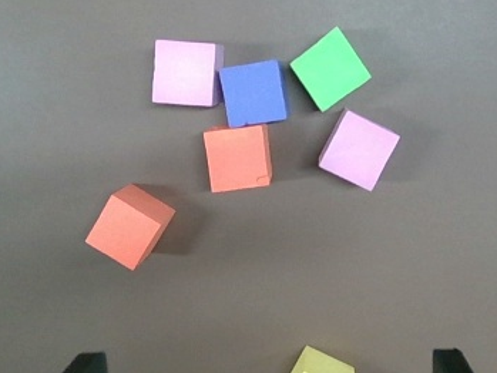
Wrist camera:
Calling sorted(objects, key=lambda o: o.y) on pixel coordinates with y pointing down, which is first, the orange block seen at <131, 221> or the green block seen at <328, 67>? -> the green block
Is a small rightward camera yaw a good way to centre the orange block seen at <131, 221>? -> no
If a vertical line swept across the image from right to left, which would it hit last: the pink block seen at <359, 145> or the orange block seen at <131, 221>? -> the orange block
